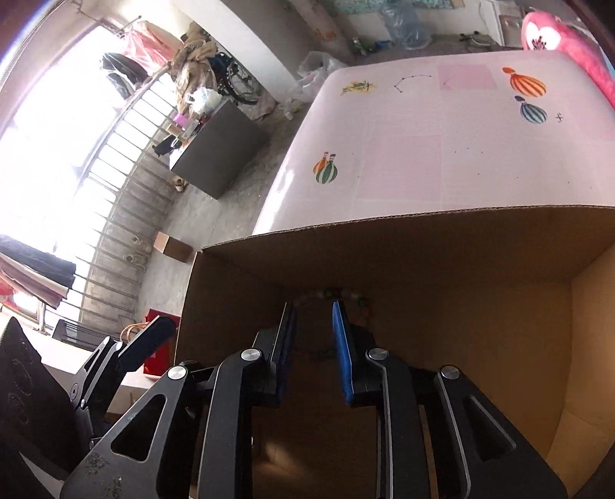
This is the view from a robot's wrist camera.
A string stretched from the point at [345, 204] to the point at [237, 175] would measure 136.4 cm.
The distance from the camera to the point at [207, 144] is 122.6 cm.
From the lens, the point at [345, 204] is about 26.3 cm away.
